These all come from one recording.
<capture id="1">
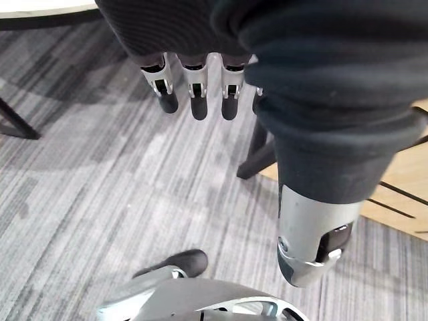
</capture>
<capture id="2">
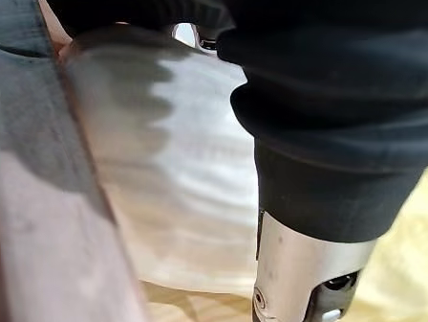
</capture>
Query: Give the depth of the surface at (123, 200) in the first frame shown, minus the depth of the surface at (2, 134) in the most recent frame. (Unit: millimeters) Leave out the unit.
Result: 478
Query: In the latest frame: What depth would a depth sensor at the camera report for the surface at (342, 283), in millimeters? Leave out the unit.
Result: 70
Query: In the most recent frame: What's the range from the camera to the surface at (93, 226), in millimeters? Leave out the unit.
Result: 63
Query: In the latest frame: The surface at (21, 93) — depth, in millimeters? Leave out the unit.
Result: 76
